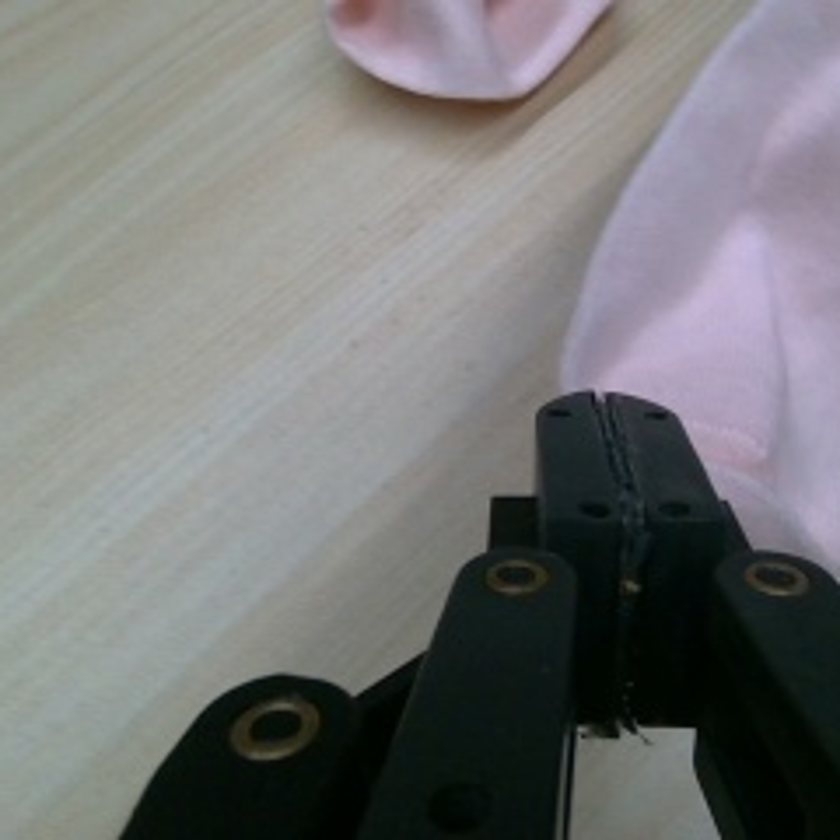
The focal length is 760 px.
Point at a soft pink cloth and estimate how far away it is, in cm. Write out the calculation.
Position in the image: (449, 47)
Opposite edges: (344, 50), (568, 50)
Span in the image = 568 - 344 = 224 px
Physical span ≈ 5.2 cm
Distance = focal length × physical span / span in the image = 760 × 5.2 / 224 = 17.6 cm
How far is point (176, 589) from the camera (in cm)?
14.1
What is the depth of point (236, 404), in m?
0.154
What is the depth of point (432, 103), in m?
0.182
